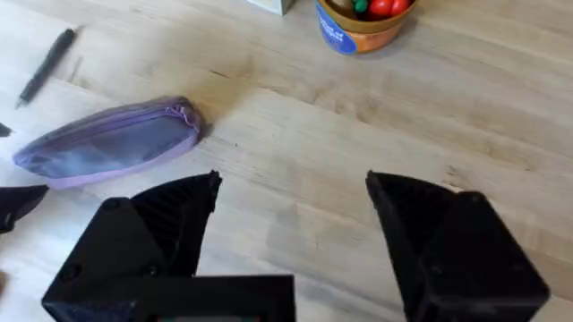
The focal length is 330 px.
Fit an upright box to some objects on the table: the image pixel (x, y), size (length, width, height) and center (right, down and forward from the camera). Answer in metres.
- purple pencil case: [129, 139], [0.218, 0.060, 0.092], [-0.219, -0.020, 0.432] m

